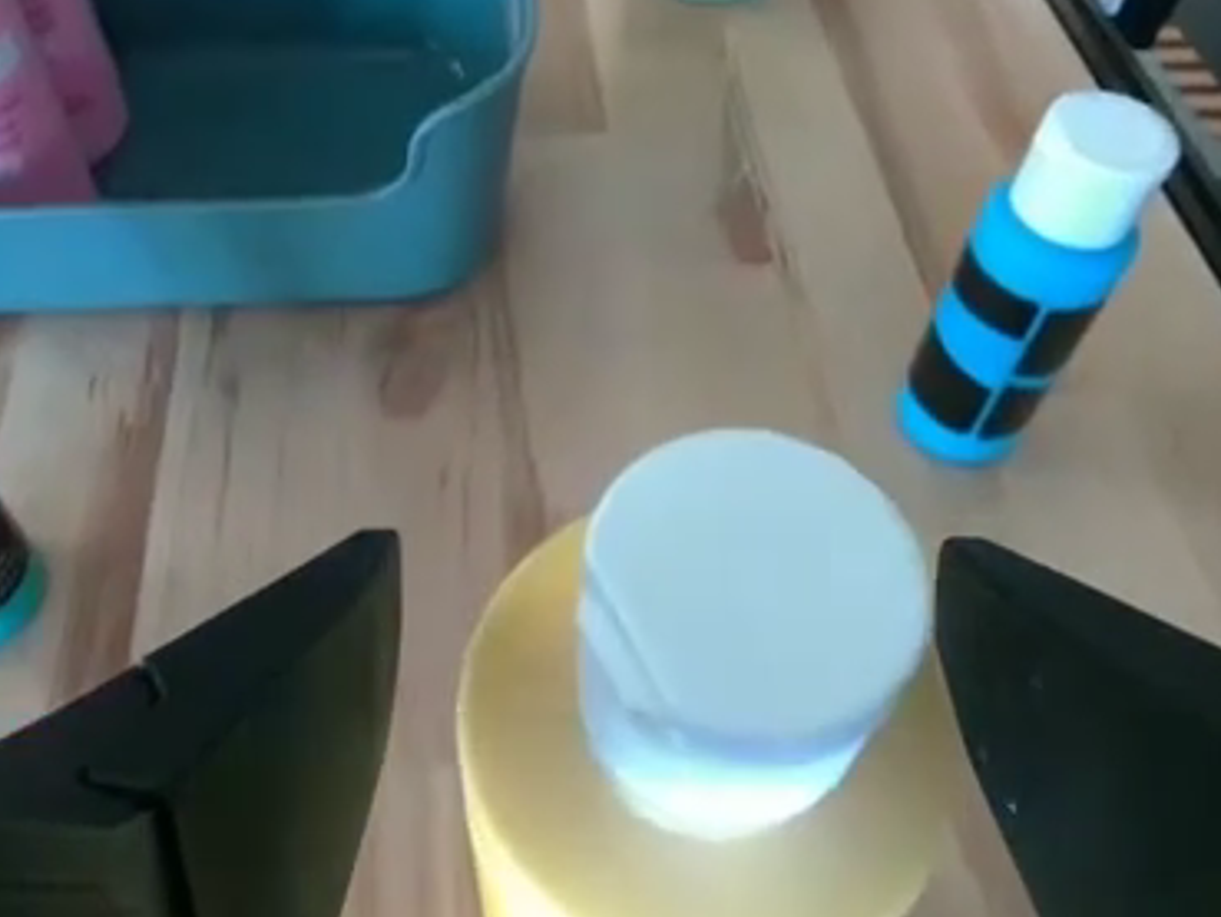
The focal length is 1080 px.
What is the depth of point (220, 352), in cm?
30.1
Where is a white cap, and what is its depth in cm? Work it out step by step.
Location: (739, 617)
Opposite edges: (580, 633), (928, 633)
Span in the image = 928 - 580 = 348 px
True span ~ 2.5 cm
Distance from the camera = focal length * true span / span in the image = 1080 * 2.5 / 348 = 7.8 cm
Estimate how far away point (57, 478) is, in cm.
27.4
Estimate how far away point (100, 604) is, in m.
0.254
